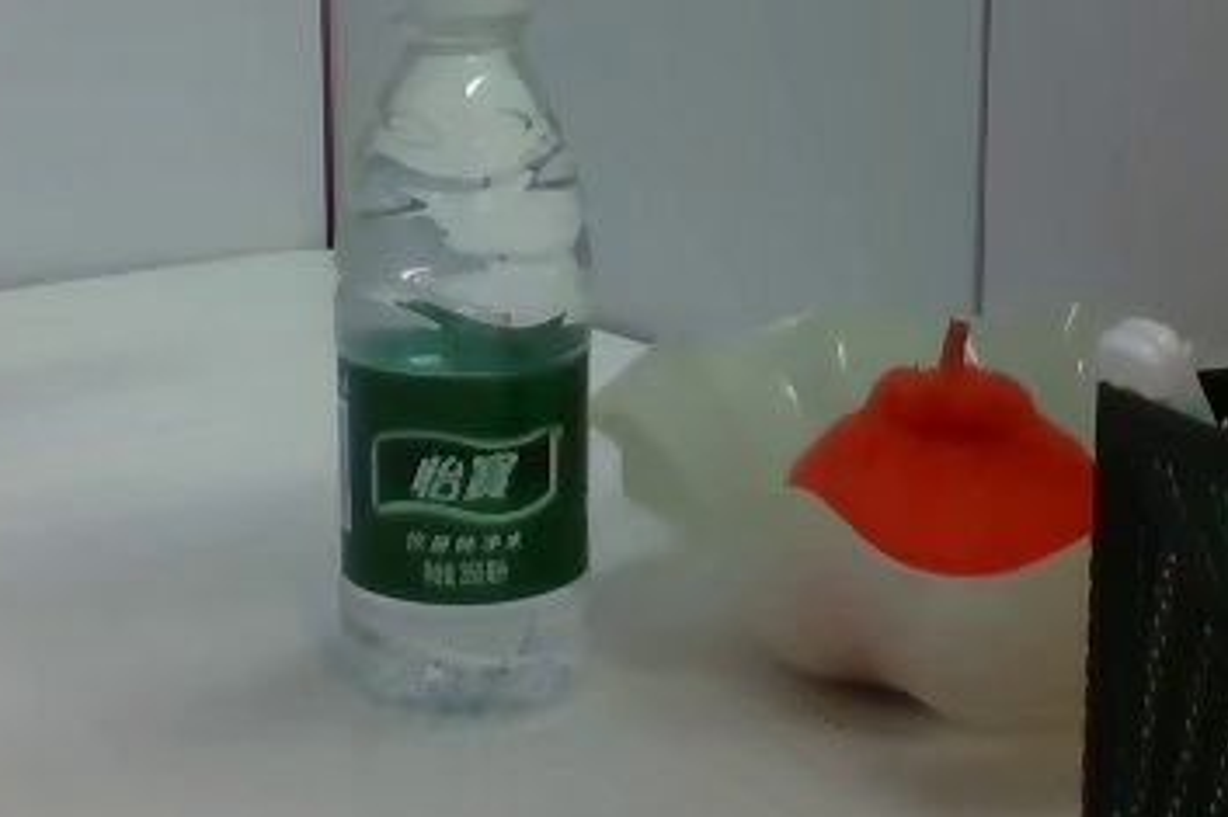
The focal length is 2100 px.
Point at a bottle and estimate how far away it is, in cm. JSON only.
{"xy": [467, 349], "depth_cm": 47.1}
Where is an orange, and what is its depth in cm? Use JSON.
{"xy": [954, 467], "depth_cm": 49.5}
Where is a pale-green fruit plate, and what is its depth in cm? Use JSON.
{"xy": [746, 429], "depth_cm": 59.2}
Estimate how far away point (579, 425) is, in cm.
49.3
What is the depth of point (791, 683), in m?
0.507
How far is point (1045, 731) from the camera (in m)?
0.474
